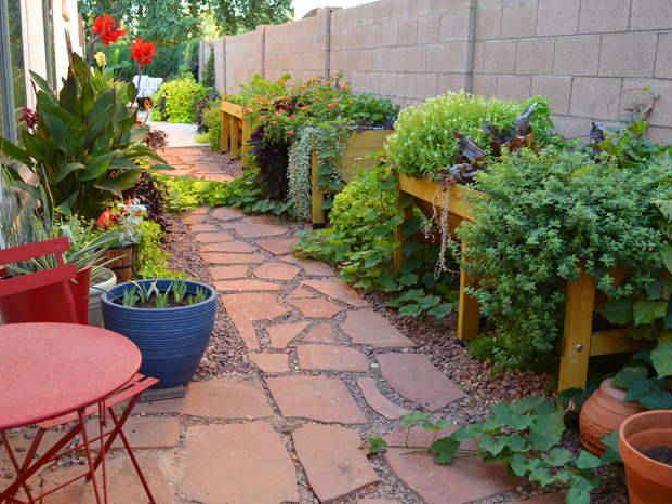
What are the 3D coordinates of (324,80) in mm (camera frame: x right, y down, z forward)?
(-155, -2262, 7655)

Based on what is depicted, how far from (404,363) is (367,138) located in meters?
2.99

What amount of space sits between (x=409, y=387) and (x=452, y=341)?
59cm

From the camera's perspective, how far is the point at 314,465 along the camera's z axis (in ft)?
7.13

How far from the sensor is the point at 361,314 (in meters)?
3.69

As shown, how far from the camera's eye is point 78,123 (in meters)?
3.43

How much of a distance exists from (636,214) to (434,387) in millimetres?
1230

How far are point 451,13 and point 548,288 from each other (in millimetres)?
3187

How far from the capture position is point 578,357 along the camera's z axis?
2.31 metres

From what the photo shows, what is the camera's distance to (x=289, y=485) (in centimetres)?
207

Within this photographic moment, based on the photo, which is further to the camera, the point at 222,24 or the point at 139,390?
the point at 222,24

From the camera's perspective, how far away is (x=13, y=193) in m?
3.14

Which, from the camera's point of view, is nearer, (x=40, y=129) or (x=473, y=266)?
(x=473, y=266)

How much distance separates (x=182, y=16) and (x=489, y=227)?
80.6 ft

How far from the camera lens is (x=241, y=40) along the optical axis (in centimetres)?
1222

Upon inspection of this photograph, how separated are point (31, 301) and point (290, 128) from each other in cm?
372

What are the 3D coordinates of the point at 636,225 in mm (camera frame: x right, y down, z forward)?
(1107, -98, 2096)

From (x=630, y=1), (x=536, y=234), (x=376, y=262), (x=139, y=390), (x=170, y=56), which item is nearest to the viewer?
(x=139, y=390)

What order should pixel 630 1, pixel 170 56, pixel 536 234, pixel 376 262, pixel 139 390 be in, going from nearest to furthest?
pixel 139 390, pixel 536 234, pixel 630 1, pixel 376 262, pixel 170 56

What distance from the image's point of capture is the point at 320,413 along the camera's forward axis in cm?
254

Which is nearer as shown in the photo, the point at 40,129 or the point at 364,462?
the point at 364,462

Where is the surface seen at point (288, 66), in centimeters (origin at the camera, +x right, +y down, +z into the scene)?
(-75, -295, 925)

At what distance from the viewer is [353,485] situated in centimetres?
206
